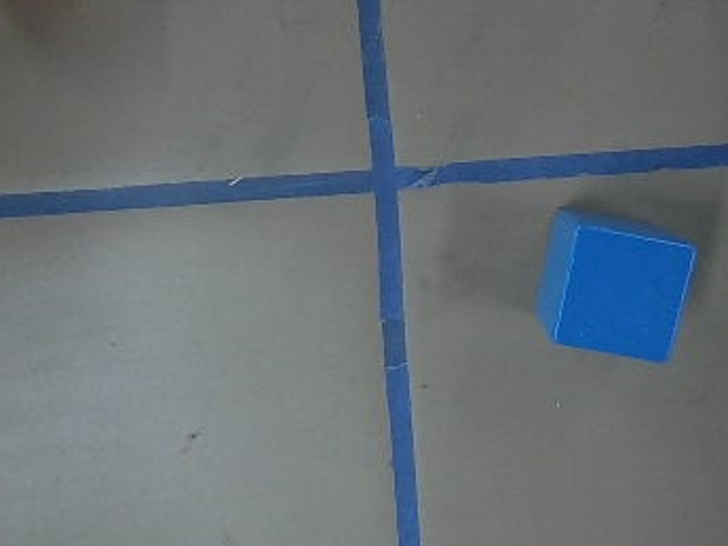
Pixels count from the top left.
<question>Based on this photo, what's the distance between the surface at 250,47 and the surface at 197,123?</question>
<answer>Close to 1.5 in.</answer>
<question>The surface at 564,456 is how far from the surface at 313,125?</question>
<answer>About 7.3 in.</answer>
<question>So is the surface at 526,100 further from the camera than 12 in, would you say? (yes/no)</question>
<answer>yes</answer>
